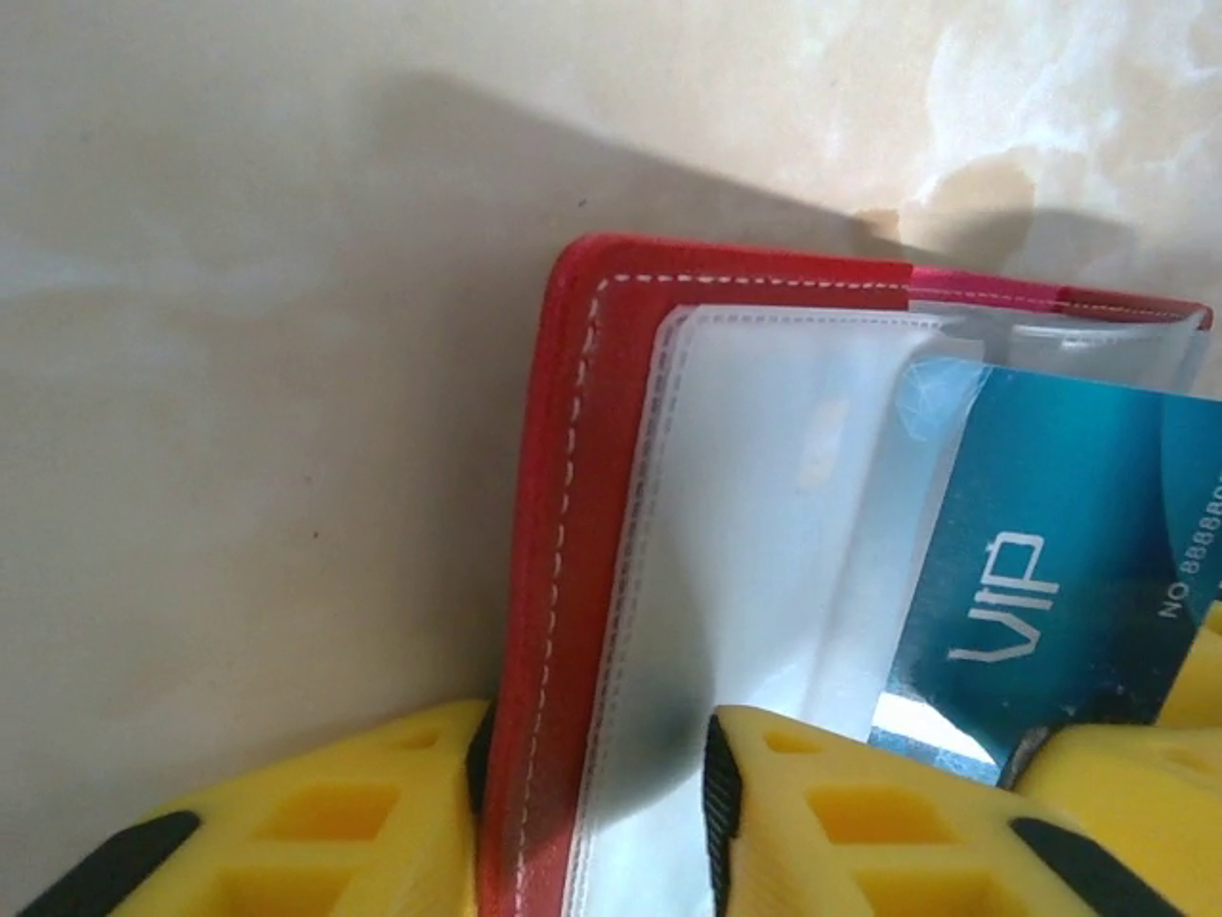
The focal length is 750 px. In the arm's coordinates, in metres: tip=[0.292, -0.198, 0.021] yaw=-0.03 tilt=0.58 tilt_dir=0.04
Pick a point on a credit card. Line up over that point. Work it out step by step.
Credit card: pixel (1070, 554)
Going straight down, the gripper lands at: (604, 739)
Error right in the picture ≈ 0.067 m
Error up in the picture ≈ 0.015 m
Picture right, in the arm's axes = (cos(yaw), sin(yaw)) = (cos(-0.03), sin(-0.03)) = (1.000, -0.030)
Picture up, in the arm's axes = (-sin(yaw), cos(yaw)) = (0.030, 1.000)
Move = error right × picture right + error up × picture up = 0.067 × (1.000, -0.030) + 0.015 × (0.030, 1.000) = (0.067, 0.013) m
Goal = tip + move = (0.292, -0.198) + (0.067, 0.013) = (0.359, -0.185) m
Distance to move = √(0.067² + 0.013²) = 0.068 m
Lined up already (within 0.02 m)? 0.068 ≥ 0.02, so no
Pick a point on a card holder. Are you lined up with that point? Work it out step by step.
Card holder: pixel (554, 575)
Going straight down, the gripper lands at: (604, 739)
Error right in the picture ≈ -0.010 m
Error up in the picture ≈ 0.031 m
Picture right, in the arm's axes = (cos(yaw), sin(yaw)) = (cos(-0.03), sin(-0.03)) = (1.000, -0.030)
Picture up, in the arm's axes = (-sin(yaw), cos(yaw)) = (0.030, 1.000)
Move = error right × picture right + error up × picture up = -0.010 × (1.000, -0.030) + 0.031 × (0.030, 1.000) = (-0.009, 0.031) m
Goal = tip + move = (0.292, -0.198) + (-0.009, 0.031) = (0.283, -0.167) m
Distance to move = √((-0.009)² + 0.031²) = 0.032 m
Lined up (within 0.02 m)? 0.032 ≥ 0.02, so no
